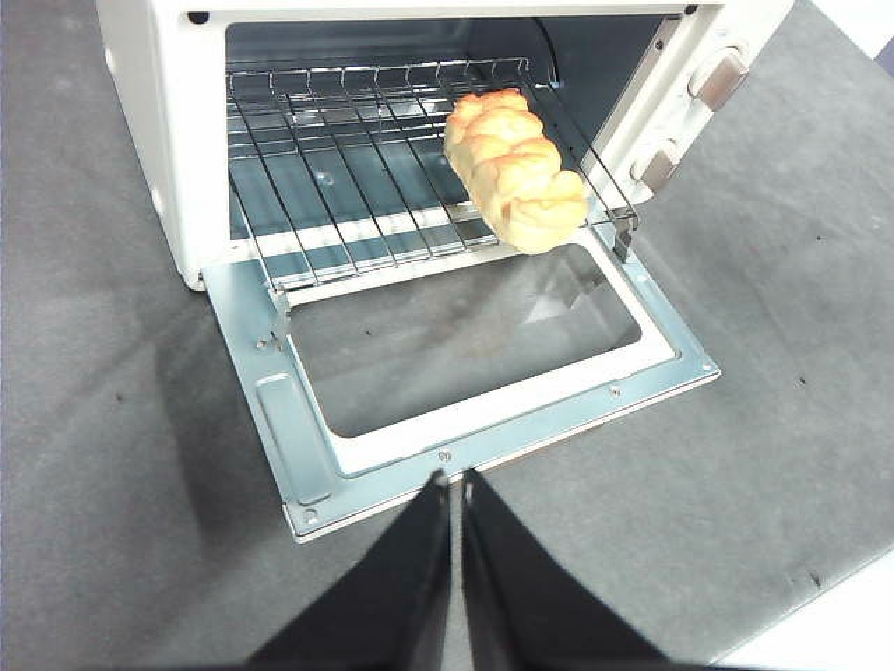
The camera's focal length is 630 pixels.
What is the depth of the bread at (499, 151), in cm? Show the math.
True span ≈ 10.4 cm
Edge pixels: (463, 98), (561, 242)
Span in pixels = √((561 - 463)² + (242 - 98)²) = 174 px
Depth = focal length · true span / span in pixels = 630 · 10.4 / 174 = 37.7 cm
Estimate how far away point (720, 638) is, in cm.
36.6
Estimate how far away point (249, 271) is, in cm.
36.2
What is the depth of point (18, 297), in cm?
35.8
